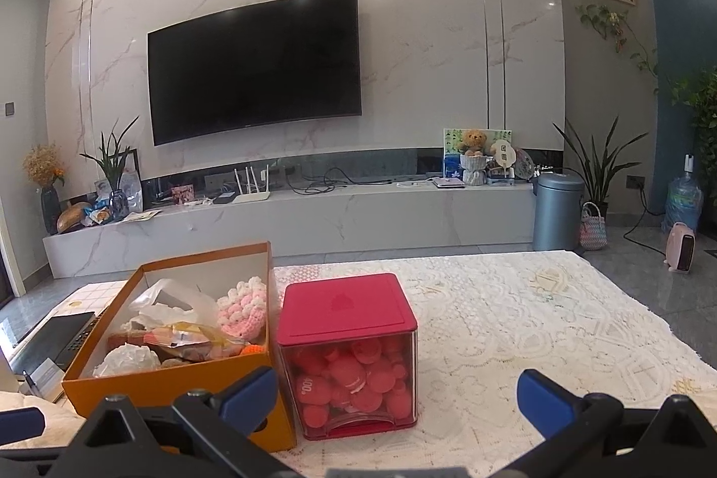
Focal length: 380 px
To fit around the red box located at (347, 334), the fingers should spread 11.2 centimetres.
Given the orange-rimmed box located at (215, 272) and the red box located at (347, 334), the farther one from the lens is the orange-rimmed box.
